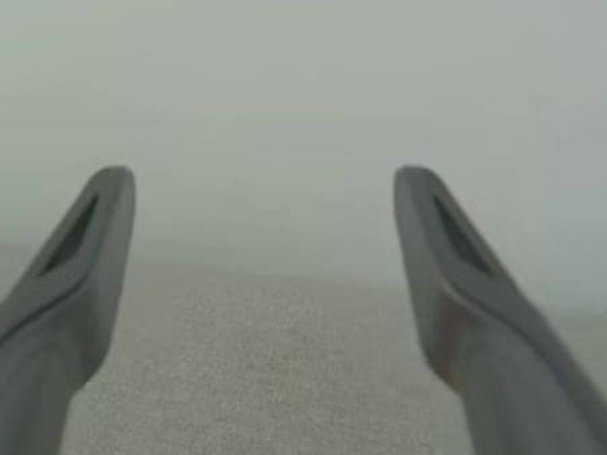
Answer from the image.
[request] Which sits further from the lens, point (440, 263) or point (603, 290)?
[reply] point (603, 290)
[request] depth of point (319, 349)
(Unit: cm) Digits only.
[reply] 39.1
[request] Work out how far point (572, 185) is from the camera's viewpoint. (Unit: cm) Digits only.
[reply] 59.0
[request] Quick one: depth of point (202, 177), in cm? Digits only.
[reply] 64.4
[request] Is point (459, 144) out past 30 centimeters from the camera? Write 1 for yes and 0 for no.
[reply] 1
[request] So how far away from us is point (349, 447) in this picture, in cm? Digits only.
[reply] 32.2
